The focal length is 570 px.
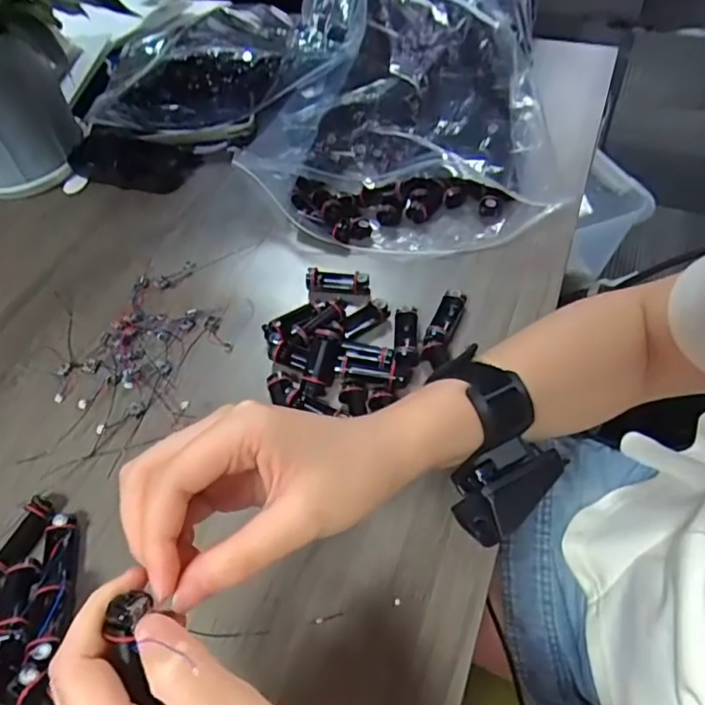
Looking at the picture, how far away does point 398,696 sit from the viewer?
298mm

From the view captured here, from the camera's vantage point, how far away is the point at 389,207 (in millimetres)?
482

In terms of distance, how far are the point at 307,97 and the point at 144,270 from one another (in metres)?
0.222

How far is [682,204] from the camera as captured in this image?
4.757 feet

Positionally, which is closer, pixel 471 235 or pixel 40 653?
pixel 40 653

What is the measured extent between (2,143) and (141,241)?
15.4 cm

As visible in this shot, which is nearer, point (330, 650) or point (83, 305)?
point (330, 650)

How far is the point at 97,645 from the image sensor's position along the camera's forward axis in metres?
0.193

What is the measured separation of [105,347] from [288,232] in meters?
0.181

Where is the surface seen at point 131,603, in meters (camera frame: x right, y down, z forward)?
(-0.079, 0.090, 0.201)

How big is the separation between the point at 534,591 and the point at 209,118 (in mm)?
563

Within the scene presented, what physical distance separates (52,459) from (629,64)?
208.9 cm

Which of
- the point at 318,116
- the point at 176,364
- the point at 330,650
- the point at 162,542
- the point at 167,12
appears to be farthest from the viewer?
the point at 167,12

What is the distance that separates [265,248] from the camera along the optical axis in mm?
497

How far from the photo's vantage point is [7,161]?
0.516 meters

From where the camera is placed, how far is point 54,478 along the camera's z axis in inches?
14.42

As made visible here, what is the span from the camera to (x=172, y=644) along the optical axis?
0.181m

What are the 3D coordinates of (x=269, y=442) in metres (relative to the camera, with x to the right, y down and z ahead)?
(-0.033, 0.035, 0.224)

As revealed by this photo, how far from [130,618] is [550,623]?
14.58 inches

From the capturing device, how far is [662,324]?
344mm

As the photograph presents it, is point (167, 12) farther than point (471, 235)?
Yes

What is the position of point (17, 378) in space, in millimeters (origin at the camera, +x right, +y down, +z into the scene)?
(-255, 19, 424)

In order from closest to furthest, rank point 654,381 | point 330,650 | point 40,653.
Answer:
point 40,653, point 330,650, point 654,381
